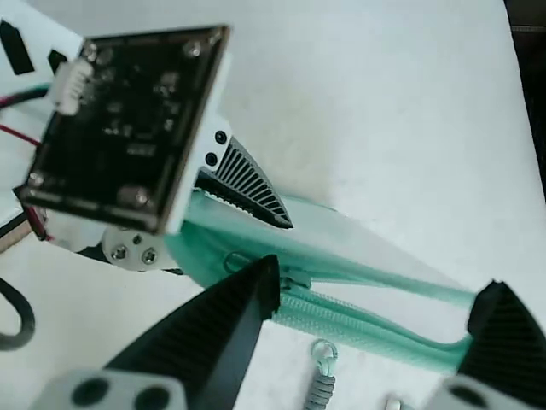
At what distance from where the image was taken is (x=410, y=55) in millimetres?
359

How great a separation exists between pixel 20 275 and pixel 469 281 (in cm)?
38.8

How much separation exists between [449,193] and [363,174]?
97mm

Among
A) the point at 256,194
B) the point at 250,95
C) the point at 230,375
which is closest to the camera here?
the point at 230,375

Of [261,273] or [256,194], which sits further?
[256,194]

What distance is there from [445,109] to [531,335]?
1.051 ft

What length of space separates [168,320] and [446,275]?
1.104 feet

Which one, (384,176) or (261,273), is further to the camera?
(384,176)

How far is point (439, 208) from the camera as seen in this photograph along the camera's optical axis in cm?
37.2

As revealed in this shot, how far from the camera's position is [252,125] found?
12.10 inches

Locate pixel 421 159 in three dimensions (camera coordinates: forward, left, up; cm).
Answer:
(36.5, -13.3, 4.4)

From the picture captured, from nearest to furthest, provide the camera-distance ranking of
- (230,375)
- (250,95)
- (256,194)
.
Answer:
(230,375) < (256,194) < (250,95)

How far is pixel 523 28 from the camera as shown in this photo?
0.400m

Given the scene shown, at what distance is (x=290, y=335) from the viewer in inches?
13.60

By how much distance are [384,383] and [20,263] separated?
331mm

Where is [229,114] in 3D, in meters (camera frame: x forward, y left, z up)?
(0.303, 0.041, 0.072)

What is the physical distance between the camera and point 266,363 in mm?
340

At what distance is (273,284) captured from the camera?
5.26 inches

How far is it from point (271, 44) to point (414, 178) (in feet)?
0.580

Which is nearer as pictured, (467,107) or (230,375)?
(230,375)

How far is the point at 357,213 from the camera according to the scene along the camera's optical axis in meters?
0.344

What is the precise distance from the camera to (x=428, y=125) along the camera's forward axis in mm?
367

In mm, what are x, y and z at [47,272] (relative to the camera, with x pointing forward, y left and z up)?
(272, 165, -48)
